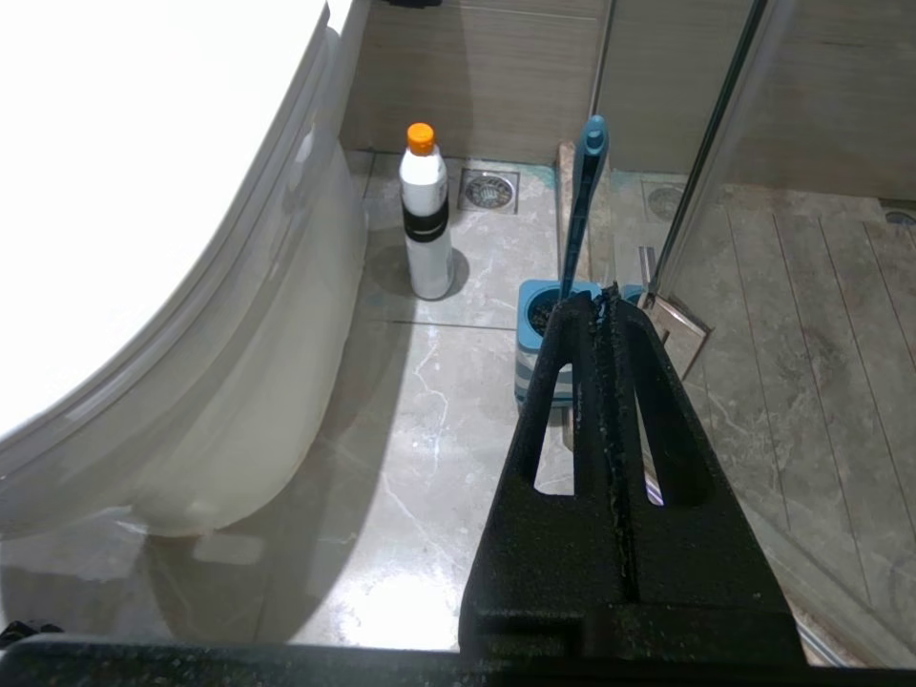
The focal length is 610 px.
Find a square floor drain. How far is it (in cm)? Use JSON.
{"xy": [489, 187], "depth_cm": 102.6}
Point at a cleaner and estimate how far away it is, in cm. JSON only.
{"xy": [422, 168], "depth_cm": 71.8}
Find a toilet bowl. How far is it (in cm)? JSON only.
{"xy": [146, 213], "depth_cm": 38.6}
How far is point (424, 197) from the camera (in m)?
0.73
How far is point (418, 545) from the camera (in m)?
0.71
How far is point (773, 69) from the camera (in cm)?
32.9
